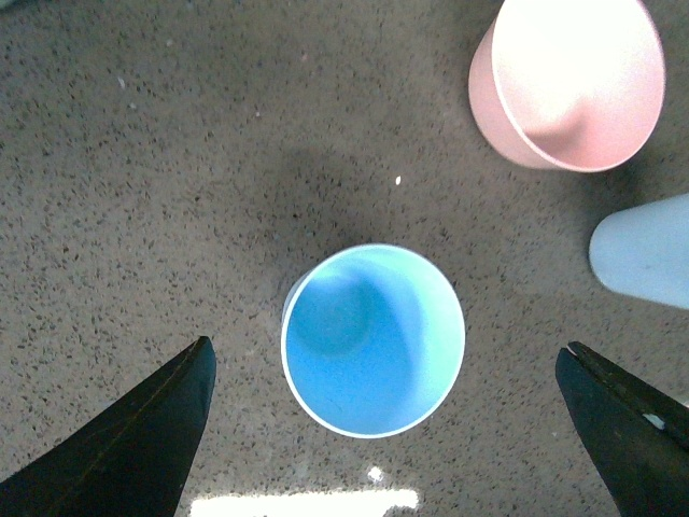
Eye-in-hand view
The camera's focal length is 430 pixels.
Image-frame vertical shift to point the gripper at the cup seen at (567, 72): up
